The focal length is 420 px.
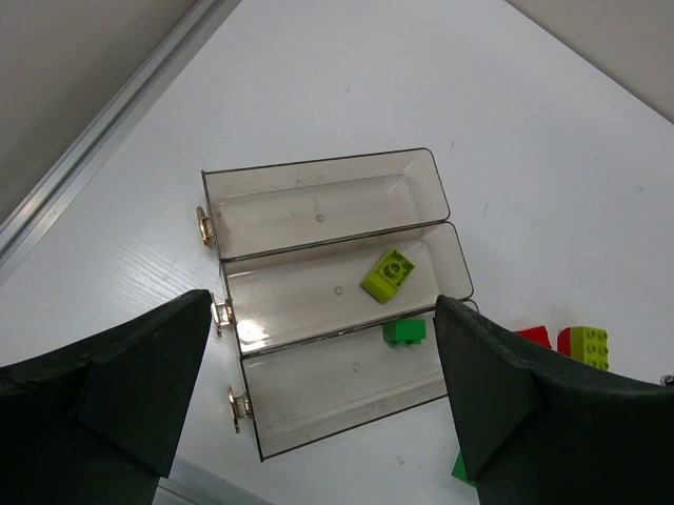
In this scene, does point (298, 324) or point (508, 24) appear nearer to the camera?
point (298, 324)

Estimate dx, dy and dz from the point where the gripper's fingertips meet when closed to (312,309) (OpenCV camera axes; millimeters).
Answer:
(-18, 36, 262)

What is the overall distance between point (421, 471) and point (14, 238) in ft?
1.43

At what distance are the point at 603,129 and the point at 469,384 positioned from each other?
2.045 feet

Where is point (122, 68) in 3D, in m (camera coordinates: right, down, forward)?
(-0.225, -0.197, 0.430)

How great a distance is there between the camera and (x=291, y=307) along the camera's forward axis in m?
0.41

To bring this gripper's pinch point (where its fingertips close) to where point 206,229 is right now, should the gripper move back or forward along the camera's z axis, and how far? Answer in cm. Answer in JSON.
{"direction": "forward", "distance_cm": 23.6}

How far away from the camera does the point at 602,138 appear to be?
22.76 inches

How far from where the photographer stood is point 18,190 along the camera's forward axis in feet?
1.24

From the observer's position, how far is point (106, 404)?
8.4cm

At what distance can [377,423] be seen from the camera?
0.40 metres

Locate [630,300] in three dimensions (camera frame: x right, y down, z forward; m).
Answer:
(0.376, 0.056, 0.525)

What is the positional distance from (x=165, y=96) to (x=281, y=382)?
1.017 ft

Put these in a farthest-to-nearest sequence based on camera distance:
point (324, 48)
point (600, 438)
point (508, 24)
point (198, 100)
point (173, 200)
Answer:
point (508, 24), point (324, 48), point (198, 100), point (173, 200), point (600, 438)

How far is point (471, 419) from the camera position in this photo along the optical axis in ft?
0.35

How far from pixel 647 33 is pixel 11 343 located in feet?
2.62

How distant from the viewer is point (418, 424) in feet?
1.36

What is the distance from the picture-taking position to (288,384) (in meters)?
0.39

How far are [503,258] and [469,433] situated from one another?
413 mm

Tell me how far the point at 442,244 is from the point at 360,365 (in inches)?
6.52

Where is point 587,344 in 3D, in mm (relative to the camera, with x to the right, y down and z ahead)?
(272, 96, 446)

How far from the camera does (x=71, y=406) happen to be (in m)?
0.07

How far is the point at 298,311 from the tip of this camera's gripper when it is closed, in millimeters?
262

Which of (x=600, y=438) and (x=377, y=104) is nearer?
(x=600, y=438)

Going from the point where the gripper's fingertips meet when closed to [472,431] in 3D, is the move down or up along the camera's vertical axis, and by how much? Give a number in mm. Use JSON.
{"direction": "down", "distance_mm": 29}

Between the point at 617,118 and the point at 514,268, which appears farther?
the point at 617,118

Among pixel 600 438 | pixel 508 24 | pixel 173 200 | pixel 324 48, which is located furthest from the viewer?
pixel 508 24
